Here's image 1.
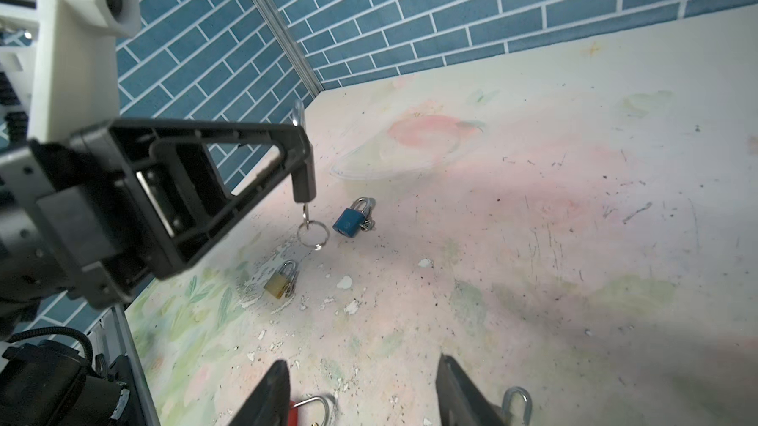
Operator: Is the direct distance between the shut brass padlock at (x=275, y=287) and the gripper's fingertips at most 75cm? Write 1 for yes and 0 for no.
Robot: 1
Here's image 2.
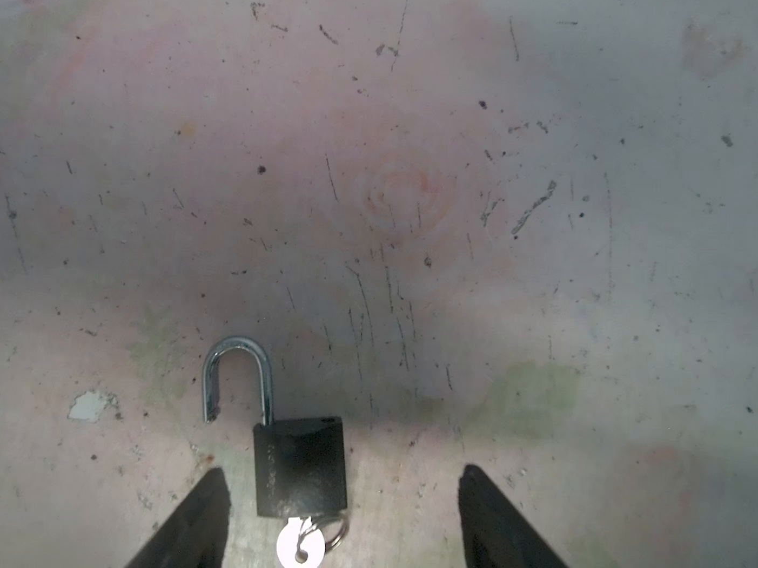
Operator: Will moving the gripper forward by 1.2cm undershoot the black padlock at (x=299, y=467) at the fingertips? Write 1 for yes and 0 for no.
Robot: 1
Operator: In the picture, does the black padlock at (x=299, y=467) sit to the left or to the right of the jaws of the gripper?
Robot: left
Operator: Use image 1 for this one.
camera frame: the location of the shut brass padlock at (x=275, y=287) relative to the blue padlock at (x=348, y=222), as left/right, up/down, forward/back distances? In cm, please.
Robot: left by 9.9, down by 8.4, back by 0.5
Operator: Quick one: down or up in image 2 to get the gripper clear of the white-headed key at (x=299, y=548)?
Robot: up
